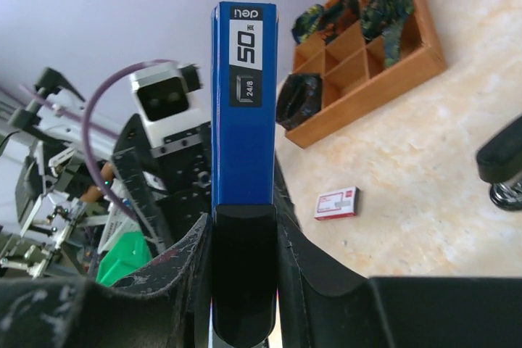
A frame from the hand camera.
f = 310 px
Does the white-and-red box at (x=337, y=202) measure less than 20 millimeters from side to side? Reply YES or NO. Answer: NO
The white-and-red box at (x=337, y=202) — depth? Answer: 0.439 meters
